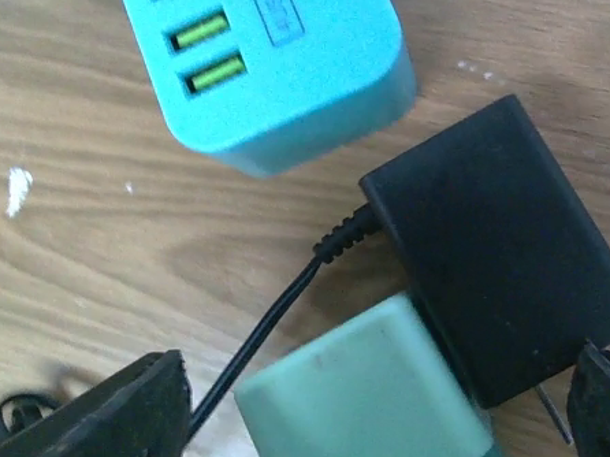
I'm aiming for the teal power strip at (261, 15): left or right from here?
left
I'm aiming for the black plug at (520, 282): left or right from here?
right
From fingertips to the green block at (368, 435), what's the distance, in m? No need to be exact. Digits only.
0.01
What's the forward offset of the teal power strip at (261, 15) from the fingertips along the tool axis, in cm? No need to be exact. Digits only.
4
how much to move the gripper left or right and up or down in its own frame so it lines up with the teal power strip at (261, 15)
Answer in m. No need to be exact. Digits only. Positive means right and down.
-0.02, -0.06
